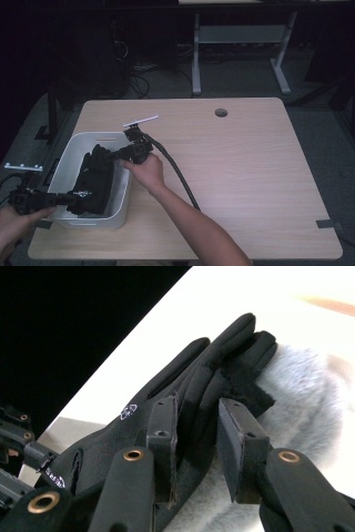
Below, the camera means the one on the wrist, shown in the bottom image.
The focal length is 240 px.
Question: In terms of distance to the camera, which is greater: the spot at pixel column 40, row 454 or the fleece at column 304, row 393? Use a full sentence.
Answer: Comparing how far the spot at pixel column 40, row 454 and the fleece at column 304, row 393 are from the camera, the farther is the spot at pixel column 40, row 454.

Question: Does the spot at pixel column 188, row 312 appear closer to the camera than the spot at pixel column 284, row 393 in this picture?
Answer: no

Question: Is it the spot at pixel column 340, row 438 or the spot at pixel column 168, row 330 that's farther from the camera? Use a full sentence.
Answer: Ranking the spot at pixel column 340, row 438 and the spot at pixel column 168, row 330 by depth, the farther comes out as the spot at pixel column 168, row 330.

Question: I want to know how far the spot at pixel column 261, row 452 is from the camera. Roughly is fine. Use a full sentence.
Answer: The depth of the spot at pixel column 261, row 452 is 0.07 m.

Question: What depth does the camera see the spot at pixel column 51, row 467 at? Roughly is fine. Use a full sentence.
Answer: From the viewpoint of this photo, the spot at pixel column 51, row 467 is 0.18 m away.

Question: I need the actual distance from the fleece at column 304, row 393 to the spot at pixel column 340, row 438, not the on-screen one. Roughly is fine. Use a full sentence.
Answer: From the fleece at column 304, row 393 to the spot at pixel column 340, row 438 it is 0.04 m.

